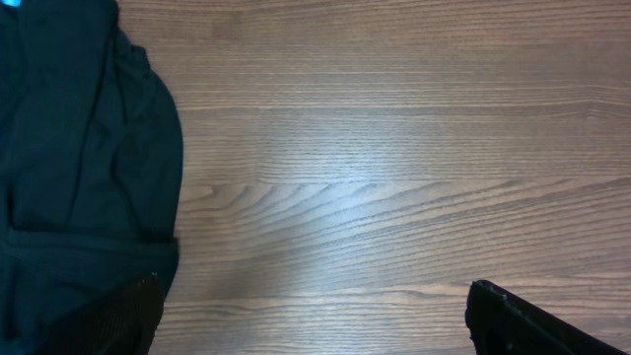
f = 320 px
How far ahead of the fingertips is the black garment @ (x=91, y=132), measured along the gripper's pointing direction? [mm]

Around 232 mm forward.

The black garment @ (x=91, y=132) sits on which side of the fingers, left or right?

Easy: left.

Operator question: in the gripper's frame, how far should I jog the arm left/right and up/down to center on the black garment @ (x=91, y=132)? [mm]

It's 224 mm left and 26 mm down in the gripper's frame.

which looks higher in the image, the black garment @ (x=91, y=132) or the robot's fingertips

In the image, the black garment @ (x=91, y=132) appears higher than the robot's fingertips.

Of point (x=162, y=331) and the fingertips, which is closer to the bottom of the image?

Point (x=162, y=331) is nearer the bottom of the image than the fingertips.

